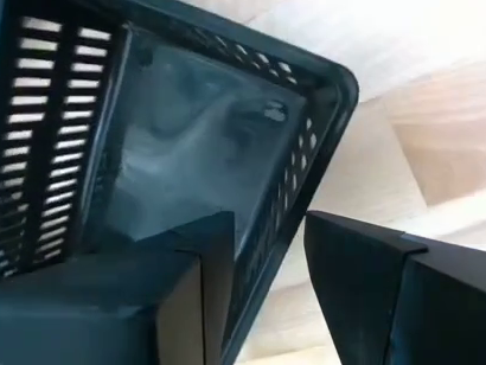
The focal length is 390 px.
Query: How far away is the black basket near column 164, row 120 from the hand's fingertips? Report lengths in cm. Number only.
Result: 8.4
